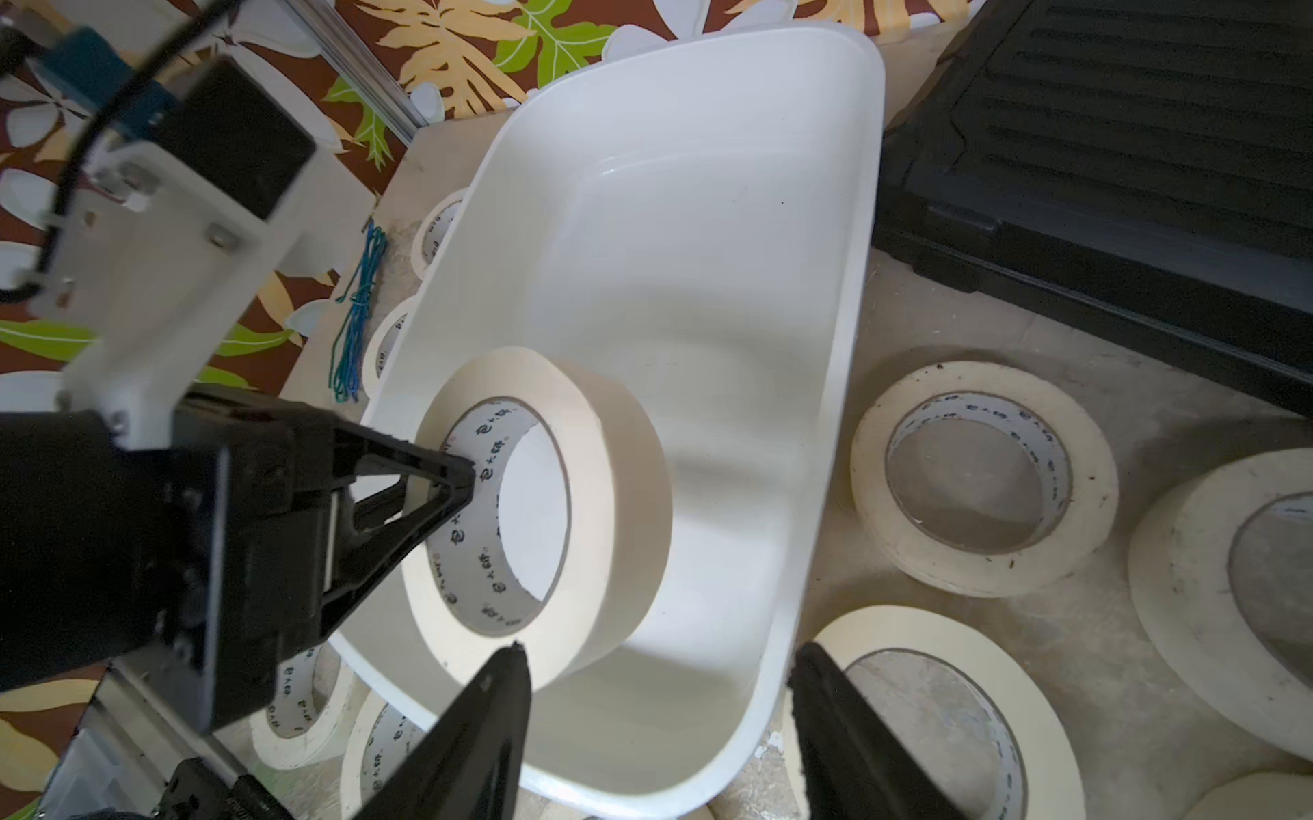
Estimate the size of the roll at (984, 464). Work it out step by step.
True span ≈ 11.4 cm
Edges: (984, 363), (984, 596)
Apparent span = 596 - 363 = 233 px
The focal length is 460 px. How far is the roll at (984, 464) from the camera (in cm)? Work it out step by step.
Distance = focal length · true span / apparent span = 460 · 11.4 / 233 = 22.5 cm
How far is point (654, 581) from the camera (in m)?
0.166
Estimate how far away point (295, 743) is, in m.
0.338
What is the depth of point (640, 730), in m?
0.256
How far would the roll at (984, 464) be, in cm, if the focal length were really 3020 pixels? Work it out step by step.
Distance = focal length · true span / apparent span = 3020 · 11.4 / 233 = 147.8 cm
